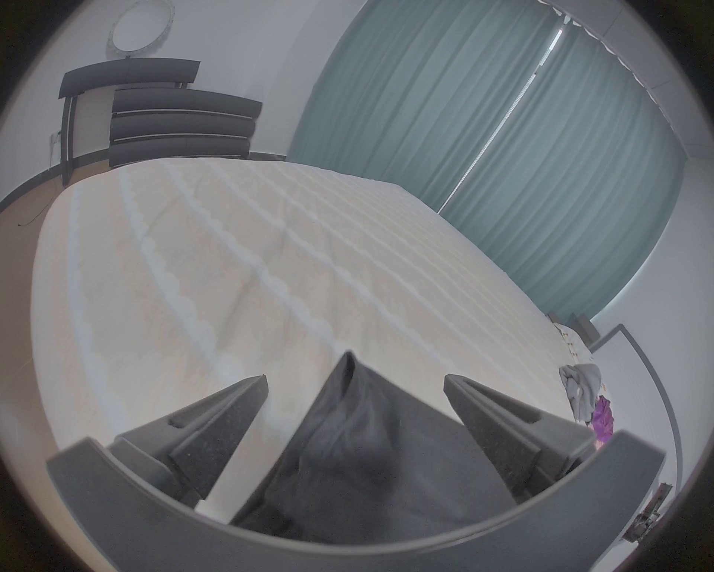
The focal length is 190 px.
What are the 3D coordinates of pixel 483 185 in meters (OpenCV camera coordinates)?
(0.920, -0.720, 1.125)

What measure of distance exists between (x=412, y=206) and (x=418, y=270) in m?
0.573

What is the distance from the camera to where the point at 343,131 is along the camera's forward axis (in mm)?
1435

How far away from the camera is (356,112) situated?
131.0 cm

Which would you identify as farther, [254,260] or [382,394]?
[254,260]

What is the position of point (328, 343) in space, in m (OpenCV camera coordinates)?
(-0.022, 0.048, 0.156)

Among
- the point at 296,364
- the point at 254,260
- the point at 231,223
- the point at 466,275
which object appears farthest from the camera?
the point at 466,275

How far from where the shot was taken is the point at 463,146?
108.4 cm

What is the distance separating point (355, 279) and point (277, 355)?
0.429ft

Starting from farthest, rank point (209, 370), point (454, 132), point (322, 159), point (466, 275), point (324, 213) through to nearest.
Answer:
point (322, 159)
point (454, 132)
point (466, 275)
point (324, 213)
point (209, 370)

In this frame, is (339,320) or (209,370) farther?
(339,320)

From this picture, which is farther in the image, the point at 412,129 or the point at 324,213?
the point at 412,129

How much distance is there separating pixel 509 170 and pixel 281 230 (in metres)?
1.576

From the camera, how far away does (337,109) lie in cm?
135.4

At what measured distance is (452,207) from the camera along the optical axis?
1301 millimetres

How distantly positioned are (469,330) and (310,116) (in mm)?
2170

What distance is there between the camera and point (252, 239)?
19.7 centimetres

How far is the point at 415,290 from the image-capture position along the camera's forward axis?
284mm

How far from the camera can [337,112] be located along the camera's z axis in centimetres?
136.8

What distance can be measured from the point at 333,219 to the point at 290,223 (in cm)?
9.0

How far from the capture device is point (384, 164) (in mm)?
1420

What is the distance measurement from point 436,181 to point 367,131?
2.368 feet

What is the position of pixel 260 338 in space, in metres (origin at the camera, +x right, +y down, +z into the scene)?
(-0.069, 0.038, 0.130)
